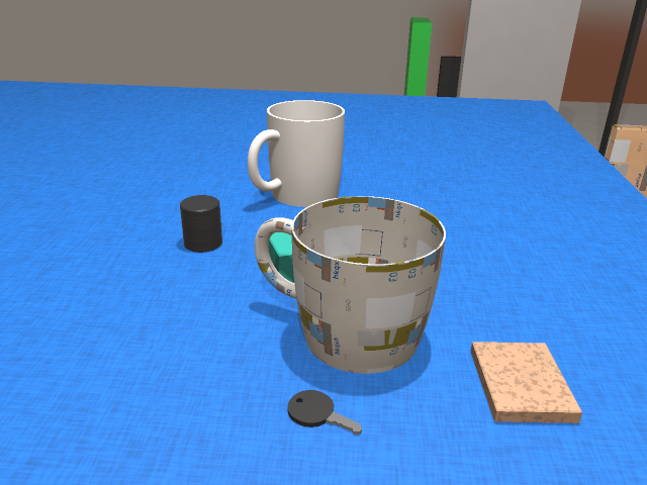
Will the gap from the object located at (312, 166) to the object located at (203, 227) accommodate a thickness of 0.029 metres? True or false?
true
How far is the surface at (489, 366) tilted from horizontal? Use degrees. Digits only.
0
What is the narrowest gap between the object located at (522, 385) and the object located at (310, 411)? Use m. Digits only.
0.077
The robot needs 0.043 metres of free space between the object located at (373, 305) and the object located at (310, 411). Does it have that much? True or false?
false
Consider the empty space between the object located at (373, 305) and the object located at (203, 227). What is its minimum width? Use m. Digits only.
0.090
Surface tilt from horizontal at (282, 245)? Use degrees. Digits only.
0
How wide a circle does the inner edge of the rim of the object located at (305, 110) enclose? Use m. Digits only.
0.073
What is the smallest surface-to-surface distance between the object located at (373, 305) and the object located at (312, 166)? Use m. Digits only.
0.153
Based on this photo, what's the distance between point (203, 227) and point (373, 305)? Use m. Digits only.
0.209
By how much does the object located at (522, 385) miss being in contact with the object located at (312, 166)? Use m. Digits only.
0.252
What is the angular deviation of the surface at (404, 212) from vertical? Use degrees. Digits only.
0
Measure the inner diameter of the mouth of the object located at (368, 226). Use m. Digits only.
0.093
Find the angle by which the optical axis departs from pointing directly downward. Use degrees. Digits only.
62
